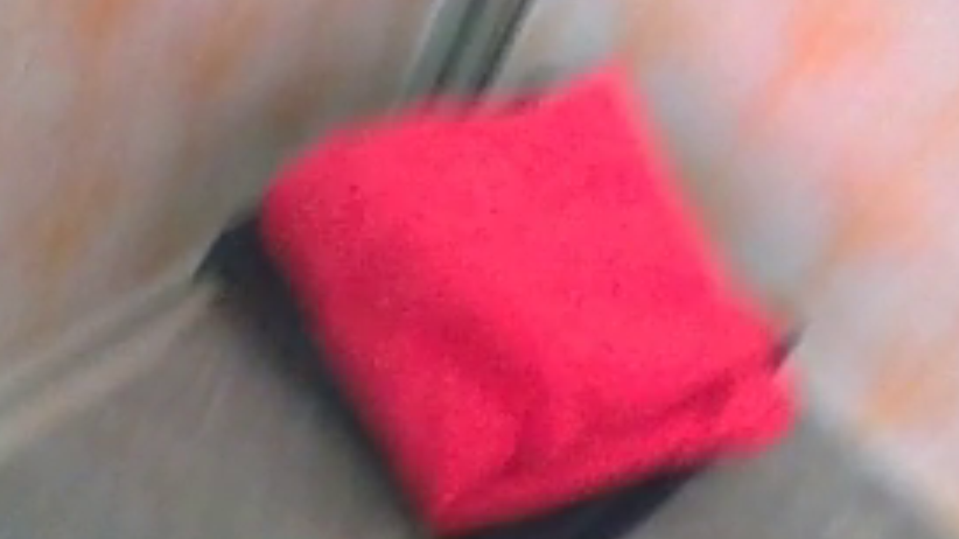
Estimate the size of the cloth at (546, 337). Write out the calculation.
Real size ~ 17.7 cm
Endpoints: (424, 111), (623, 481)
Size in the image = sqrt((623 - 424)**2 + (481 - 111)**2) = 420 px
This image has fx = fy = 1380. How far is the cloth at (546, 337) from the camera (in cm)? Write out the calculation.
Distance from the camera = focal length * real size / size in the image = 1380 * 17.7 / 420 = 58.2 cm
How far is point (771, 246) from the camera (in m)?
0.70
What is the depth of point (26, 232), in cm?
53.6
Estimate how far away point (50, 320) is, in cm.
58.6
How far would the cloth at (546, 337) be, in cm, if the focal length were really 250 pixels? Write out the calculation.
Distance from the camera = focal length * real size / size in the image = 250 * 17.7 / 420 = 10.5 cm
